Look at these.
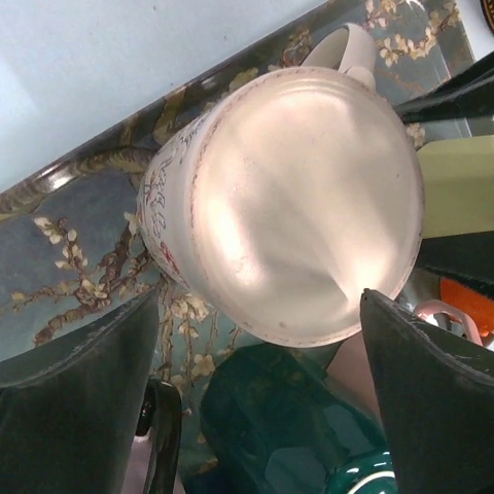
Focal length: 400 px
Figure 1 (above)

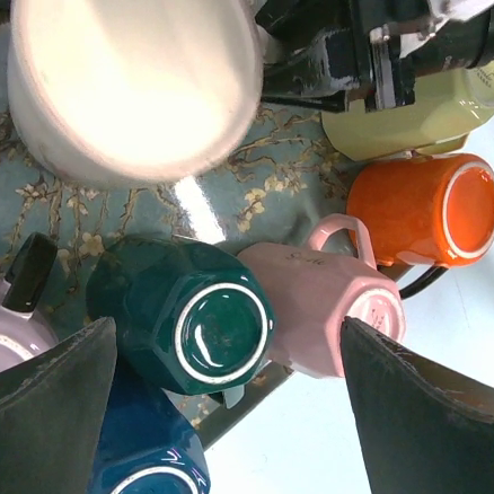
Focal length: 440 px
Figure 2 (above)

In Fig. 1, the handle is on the right.
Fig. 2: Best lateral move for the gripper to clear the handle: right.
